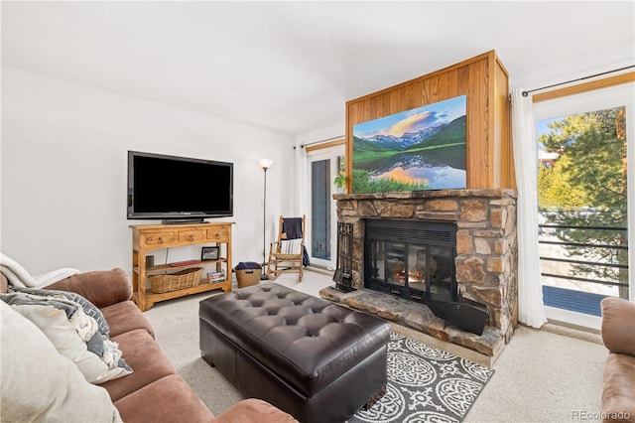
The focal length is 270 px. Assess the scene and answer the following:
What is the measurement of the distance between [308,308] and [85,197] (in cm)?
279

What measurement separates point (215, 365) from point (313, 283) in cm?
214

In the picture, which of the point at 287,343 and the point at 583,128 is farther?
the point at 583,128

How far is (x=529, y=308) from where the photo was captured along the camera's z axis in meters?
2.43

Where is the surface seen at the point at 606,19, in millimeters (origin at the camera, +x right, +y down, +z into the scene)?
(2022, -1342, 1890)

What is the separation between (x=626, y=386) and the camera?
1.08m

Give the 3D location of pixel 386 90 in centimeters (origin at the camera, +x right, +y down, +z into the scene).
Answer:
(75, -131, 295)

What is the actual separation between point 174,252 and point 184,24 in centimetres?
256

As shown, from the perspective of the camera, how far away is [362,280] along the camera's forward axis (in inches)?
121

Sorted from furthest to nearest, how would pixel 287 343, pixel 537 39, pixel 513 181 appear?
pixel 513 181, pixel 537 39, pixel 287 343

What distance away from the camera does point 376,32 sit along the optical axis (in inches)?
80.7

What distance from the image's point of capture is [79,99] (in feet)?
9.39

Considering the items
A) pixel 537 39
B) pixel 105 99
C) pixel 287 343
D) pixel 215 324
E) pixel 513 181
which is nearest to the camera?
pixel 287 343

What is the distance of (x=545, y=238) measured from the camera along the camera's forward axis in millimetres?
2592

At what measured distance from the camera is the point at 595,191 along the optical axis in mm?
2330

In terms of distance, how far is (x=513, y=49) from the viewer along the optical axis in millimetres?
2227

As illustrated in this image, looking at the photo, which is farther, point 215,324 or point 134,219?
point 134,219

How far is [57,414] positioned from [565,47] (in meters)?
3.48

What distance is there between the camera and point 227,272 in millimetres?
3506

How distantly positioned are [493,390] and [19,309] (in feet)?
7.59

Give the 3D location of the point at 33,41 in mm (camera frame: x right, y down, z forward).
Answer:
(-2257, -1351, 2146)

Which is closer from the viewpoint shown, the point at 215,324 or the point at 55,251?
the point at 215,324

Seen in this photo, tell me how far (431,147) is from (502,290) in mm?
1378
